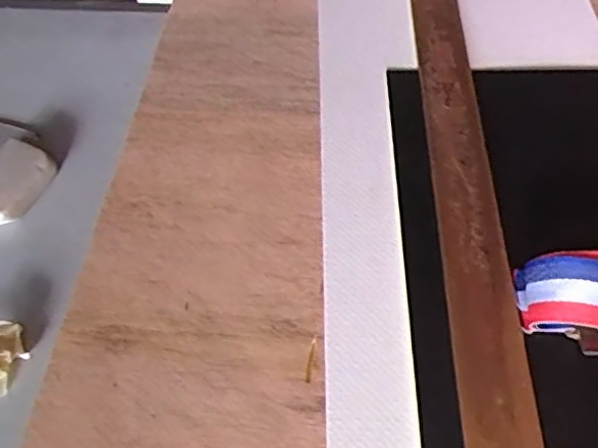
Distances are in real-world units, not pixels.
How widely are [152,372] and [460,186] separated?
14.4cm

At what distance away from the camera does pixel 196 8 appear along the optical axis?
32.7 centimetres

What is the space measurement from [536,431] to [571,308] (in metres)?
0.044

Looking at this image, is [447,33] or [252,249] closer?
[252,249]

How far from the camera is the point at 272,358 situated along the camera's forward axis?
0.215 m

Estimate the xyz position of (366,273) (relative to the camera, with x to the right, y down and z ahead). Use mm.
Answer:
(26, 19, 233)

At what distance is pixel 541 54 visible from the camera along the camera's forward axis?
303 millimetres

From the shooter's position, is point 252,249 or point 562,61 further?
point 562,61

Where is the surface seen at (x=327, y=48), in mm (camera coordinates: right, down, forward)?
(15, -91, 310)

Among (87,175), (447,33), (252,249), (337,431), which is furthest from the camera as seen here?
(447,33)

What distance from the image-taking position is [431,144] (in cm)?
26.4

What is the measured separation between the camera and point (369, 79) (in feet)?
0.975

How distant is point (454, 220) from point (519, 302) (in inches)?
1.58

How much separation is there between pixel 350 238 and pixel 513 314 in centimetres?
6.8

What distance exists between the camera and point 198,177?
26.0 centimetres

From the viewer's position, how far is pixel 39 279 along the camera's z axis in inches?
9.53

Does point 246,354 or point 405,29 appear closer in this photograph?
point 246,354

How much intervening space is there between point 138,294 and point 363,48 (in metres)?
0.174

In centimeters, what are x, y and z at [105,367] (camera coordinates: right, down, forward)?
(-7.0, 5.1, 21.3)

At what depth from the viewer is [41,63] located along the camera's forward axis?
1.008 feet

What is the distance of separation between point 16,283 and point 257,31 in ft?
0.568

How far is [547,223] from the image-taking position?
29.8 cm

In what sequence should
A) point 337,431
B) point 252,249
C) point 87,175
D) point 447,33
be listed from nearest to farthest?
point 337,431, point 252,249, point 87,175, point 447,33
